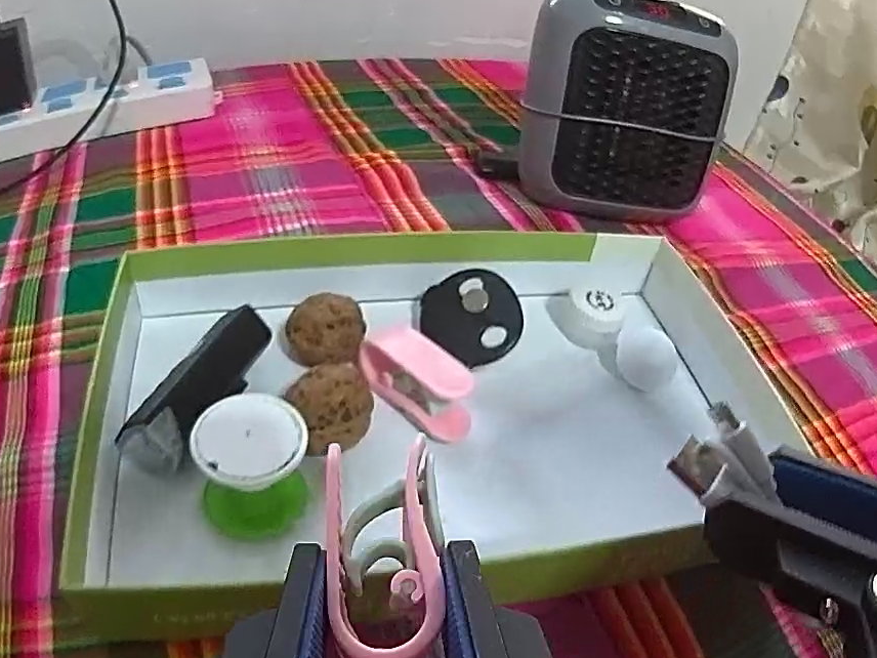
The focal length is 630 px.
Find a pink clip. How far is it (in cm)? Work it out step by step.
Pixel: (408, 372)
Edge pixels: (368, 338), (470, 420)
Size in the image = √((470 − 368)² + (420 − 338)²) = 131 px
Actual size ≈ 4.7 cm
Depth = focal length × actual size / size in the image = 630 × 4.7 / 131 = 22.6 cm
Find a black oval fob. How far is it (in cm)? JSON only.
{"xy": [470, 312], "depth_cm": 23.7}
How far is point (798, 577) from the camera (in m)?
0.10
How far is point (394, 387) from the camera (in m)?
0.23
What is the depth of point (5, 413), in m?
0.22
